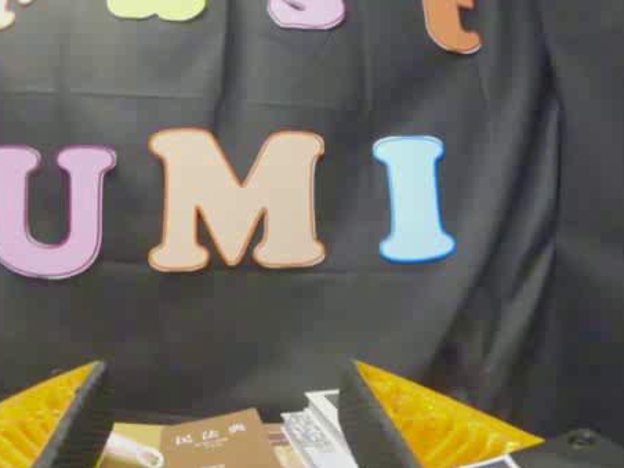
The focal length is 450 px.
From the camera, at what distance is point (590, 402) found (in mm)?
830

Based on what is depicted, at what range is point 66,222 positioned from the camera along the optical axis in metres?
0.829

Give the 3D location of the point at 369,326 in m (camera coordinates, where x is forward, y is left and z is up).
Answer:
(0.965, -0.129, -0.230)

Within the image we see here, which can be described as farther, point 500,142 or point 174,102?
point 500,142

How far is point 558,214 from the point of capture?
1038 mm

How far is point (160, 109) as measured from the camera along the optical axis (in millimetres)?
877

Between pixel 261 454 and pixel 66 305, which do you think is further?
pixel 66 305

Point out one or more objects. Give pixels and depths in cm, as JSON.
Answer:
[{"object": "brown book", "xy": [217, 463], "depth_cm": 53.1}]

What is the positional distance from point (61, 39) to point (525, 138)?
1.139 m

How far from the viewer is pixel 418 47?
1.015 metres

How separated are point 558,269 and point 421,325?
391mm

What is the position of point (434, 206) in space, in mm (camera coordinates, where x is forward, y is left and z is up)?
(1001, -279, 67)

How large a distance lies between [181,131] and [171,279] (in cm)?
35.2

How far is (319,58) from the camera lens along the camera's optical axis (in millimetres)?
964

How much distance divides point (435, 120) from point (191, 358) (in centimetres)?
81.7

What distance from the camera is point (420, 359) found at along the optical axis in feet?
3.170

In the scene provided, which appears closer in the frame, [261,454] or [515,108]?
[261,454]

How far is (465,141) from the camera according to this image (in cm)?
102.5
